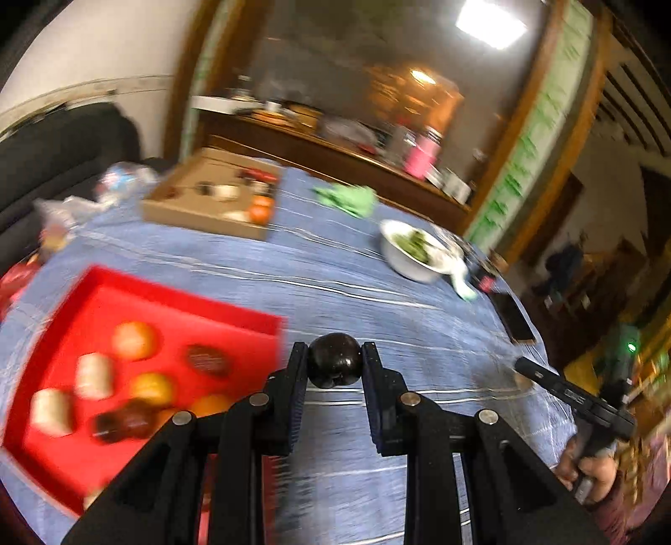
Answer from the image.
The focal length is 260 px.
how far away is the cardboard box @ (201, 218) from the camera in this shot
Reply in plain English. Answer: Depth: 31.7 cm.
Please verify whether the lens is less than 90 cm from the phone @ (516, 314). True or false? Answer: true
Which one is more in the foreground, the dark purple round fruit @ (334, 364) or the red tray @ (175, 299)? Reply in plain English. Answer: It's the dark purple round fruit.
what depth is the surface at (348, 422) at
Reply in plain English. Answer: Approximately 21.7 cm.
